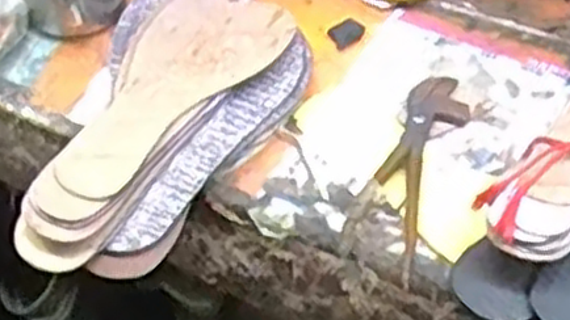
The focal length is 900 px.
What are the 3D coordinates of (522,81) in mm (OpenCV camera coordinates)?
(178, -59, 702)

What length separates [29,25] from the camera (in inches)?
28.87

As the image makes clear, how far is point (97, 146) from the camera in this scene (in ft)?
1.990

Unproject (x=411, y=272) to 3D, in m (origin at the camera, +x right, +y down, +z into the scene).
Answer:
(0.080, 0.072, 0.584)

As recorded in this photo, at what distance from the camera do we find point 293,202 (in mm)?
629

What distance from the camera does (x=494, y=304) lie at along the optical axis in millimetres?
551

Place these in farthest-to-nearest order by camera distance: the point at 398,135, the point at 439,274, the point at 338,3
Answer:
the point at 338,3 > the point at 398,135 > the point at 439,274

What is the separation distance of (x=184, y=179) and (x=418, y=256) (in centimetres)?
16.5

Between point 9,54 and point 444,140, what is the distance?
1.156ft

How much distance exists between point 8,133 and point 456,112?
34.6 cm

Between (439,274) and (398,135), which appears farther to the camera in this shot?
(398,135)

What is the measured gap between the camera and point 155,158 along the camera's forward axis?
0.617 m

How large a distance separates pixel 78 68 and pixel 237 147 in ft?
0.531

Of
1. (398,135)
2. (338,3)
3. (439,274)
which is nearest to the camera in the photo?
(439,274)

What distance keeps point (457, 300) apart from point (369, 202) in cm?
8.7

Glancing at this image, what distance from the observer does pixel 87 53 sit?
72.6cm

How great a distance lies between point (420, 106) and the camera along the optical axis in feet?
2.187

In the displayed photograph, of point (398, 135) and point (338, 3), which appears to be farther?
point (338, 3)

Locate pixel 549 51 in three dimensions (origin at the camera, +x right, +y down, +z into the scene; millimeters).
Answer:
(204, -84, 722)

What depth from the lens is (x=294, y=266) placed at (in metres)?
0.625

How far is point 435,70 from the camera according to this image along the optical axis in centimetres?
70.3

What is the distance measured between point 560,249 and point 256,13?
0.965 ft
